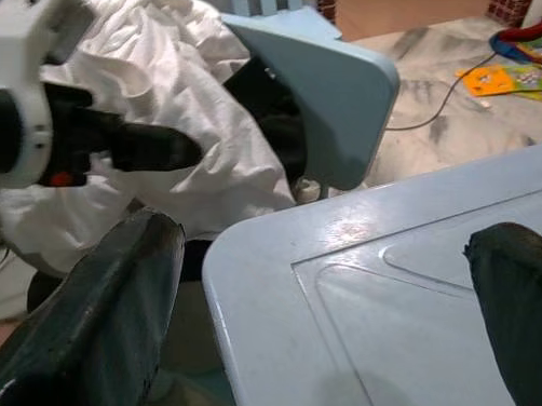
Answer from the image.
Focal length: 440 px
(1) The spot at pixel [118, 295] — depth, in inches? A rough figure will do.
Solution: Roughly 3 inches.
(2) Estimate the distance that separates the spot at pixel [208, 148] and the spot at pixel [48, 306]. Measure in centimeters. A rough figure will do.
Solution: Looks like 30 centimeters.
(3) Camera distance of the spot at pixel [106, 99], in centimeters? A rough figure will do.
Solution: Somewhere near 35 centimeters.
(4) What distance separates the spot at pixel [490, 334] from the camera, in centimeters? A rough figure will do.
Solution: 9 centimeters, roughly.
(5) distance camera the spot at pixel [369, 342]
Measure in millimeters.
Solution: About 161 millimeters from the camera.
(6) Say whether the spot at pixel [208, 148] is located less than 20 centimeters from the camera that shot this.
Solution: nope
